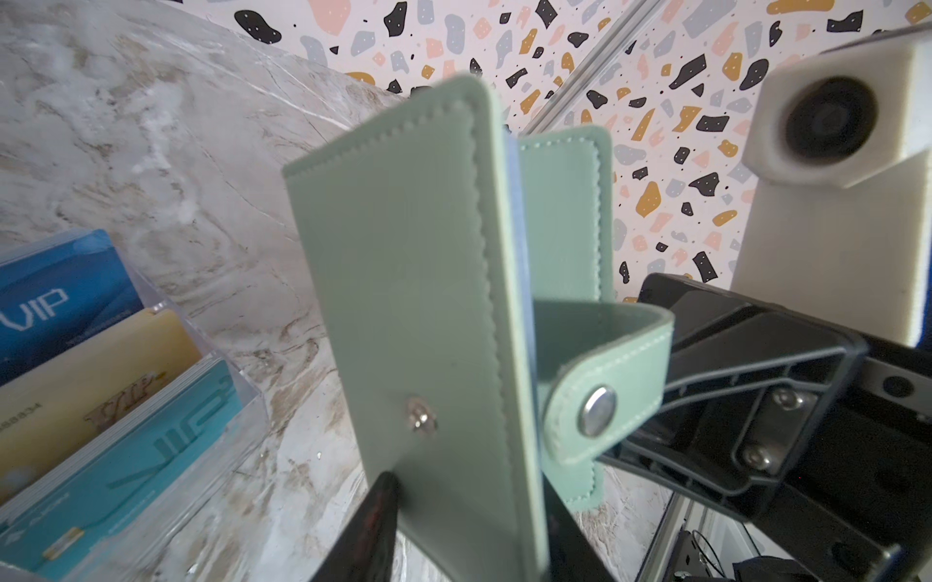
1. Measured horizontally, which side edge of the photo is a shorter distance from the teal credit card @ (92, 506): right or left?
Left.
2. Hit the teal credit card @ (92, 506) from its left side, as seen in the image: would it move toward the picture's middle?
Yes.
